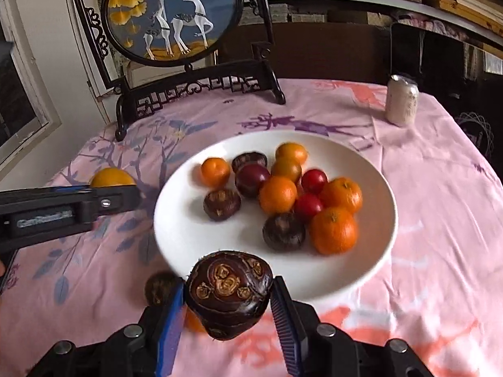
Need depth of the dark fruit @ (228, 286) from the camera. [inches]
~4.1 inches
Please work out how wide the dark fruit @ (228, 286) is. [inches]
~1.6 inches
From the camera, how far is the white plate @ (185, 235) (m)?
~0.261 metres
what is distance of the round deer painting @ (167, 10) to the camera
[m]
~0.376 metres
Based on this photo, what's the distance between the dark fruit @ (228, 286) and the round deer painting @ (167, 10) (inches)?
~22.1 inches
